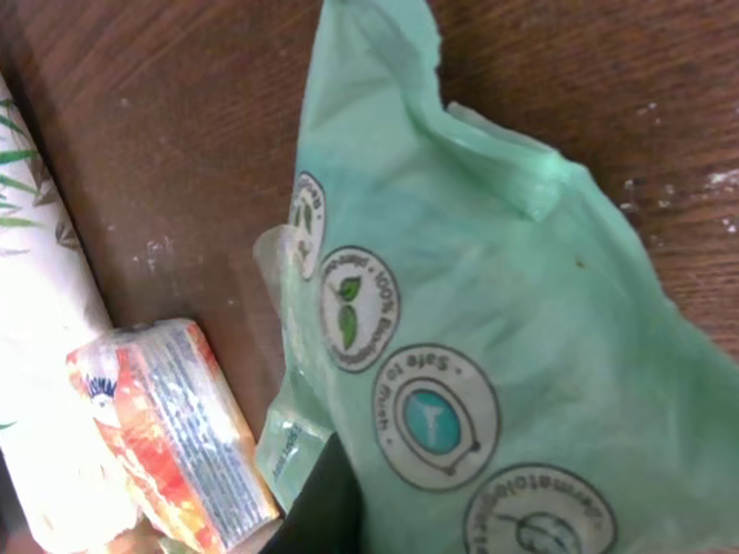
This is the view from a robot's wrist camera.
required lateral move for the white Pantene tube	left
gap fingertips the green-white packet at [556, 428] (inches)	1.7
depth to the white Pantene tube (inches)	6.9
